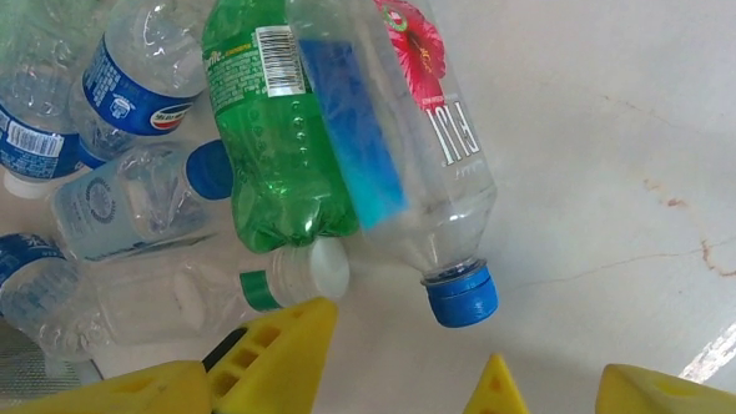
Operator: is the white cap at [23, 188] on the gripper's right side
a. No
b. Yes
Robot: a
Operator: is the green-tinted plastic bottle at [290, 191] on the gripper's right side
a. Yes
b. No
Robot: b
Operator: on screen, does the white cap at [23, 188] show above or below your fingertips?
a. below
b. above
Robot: b
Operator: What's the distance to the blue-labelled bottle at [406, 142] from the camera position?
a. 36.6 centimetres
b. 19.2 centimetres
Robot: b
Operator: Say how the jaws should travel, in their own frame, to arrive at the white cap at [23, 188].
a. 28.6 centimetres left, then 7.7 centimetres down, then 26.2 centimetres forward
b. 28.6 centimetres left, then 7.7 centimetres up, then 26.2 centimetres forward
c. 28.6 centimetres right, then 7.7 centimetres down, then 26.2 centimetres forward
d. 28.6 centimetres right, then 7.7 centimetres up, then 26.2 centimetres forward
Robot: a
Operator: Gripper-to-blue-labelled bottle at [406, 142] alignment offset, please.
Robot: 0.1 centimetres right, then 1.0 centimetres up.
